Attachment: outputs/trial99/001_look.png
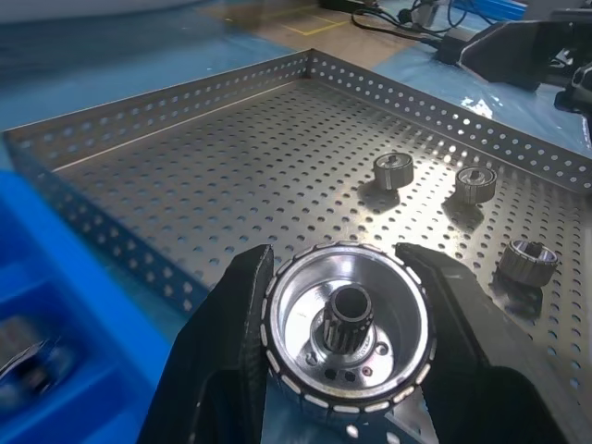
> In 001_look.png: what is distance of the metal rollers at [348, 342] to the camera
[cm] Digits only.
7.7
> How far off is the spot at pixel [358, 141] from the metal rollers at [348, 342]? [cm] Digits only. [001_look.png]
34.4
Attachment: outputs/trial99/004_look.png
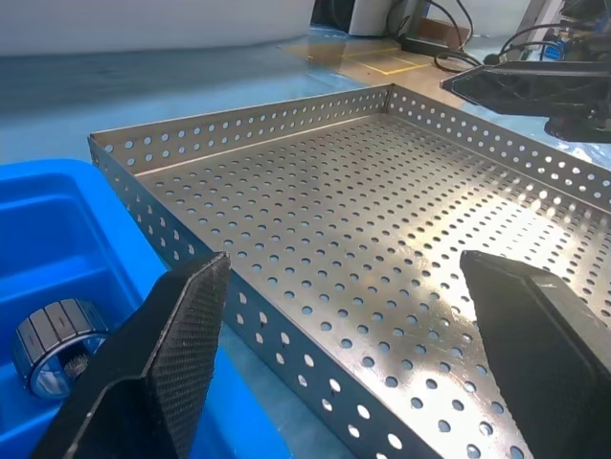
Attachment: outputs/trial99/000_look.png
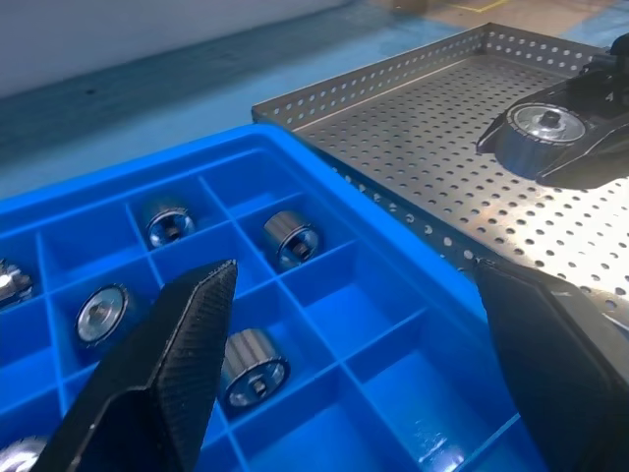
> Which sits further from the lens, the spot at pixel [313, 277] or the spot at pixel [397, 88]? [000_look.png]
spot at pixel [397, 88]
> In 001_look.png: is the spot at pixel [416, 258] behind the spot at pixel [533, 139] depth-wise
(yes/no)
No.
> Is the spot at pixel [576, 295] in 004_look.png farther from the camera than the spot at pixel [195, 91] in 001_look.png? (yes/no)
No.
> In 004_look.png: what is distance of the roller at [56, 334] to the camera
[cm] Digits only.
13.6
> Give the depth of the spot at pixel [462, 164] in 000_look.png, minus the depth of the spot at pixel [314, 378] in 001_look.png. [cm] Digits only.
26.4
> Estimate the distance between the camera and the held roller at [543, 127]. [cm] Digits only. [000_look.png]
18.0
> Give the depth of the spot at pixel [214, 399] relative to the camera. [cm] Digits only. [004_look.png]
10.5
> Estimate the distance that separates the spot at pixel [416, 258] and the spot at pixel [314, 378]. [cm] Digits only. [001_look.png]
3.9
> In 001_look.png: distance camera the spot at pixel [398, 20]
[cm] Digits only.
88.8
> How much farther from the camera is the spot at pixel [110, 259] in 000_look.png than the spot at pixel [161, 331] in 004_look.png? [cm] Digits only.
18.1
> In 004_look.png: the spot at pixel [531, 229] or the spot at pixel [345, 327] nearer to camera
spot at pixel [345, 327]
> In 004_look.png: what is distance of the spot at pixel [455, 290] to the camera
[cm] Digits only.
24.5
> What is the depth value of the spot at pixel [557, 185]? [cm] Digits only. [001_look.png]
39.6
